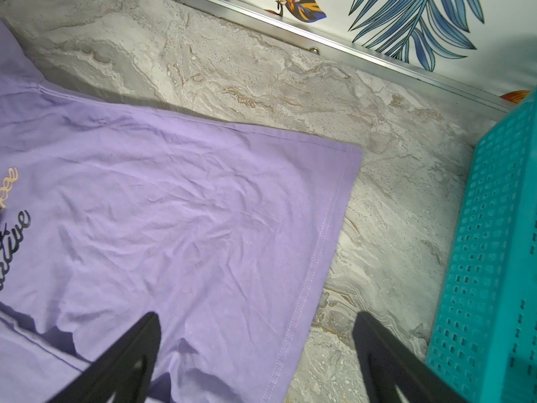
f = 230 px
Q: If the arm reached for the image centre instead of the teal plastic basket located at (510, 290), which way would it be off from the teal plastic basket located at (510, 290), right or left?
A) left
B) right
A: A)
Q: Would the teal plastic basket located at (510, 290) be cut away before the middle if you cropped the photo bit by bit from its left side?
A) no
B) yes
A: A)
